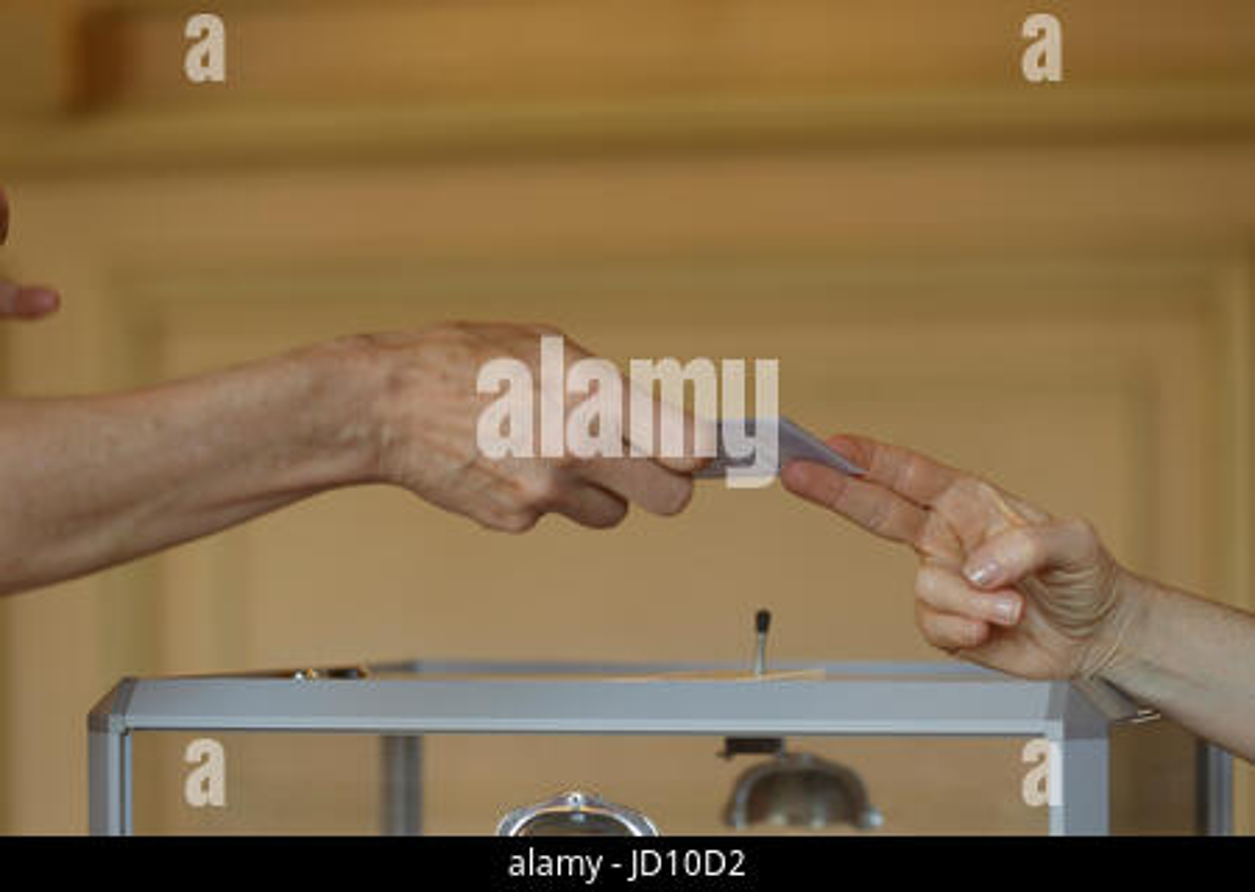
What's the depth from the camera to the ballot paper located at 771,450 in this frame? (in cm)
152.0
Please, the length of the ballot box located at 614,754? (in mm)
546
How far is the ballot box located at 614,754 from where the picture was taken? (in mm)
1500
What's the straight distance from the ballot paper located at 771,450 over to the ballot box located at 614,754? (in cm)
16.7
